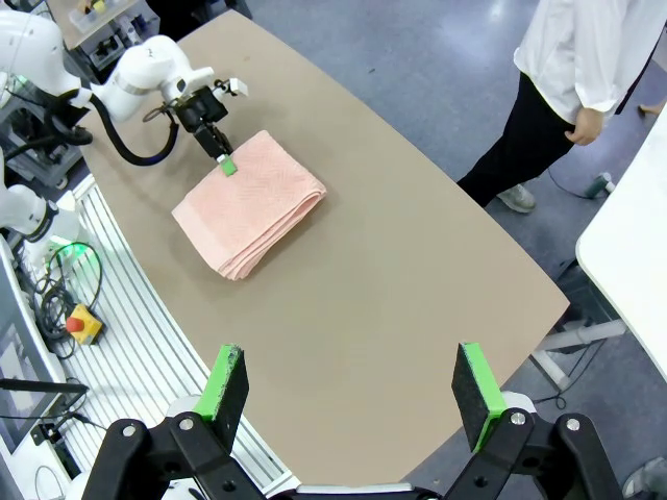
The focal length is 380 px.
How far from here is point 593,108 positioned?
2.183 feet

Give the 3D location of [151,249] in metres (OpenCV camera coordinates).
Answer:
(-0.386, -0.015, 0.729)

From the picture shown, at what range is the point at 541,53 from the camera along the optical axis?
0.70m

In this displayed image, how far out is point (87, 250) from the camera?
0.90m

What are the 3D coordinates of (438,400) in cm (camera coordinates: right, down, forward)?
(17.8, 25.0, 60.7)

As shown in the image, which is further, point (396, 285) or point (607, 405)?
point (607, 405)

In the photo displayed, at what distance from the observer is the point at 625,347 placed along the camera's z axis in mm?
1421

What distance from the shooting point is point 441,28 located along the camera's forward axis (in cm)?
200.6

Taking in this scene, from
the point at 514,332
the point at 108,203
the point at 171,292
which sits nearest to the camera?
the point at 514,332

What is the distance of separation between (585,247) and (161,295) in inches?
34.53

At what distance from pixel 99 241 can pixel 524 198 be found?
5.677 ft

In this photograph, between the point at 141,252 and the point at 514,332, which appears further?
the point at 141,252

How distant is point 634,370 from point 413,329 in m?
1.59

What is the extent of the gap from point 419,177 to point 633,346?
1.59 m

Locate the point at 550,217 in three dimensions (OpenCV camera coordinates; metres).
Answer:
(1.053, -0.193, 1.637)

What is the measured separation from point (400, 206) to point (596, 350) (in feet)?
4.66

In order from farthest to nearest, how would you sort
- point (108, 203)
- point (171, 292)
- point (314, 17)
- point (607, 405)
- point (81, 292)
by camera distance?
point (314, 17) → point (607, 405) → point (81, 292) → point (108, 203) → point (171, 292)

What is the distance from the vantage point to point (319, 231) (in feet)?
2.34

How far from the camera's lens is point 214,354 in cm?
65.9

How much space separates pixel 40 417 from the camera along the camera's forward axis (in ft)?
2.29

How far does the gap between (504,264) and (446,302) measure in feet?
0.46

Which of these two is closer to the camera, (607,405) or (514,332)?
(514,332)

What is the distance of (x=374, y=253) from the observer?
2.269 ft
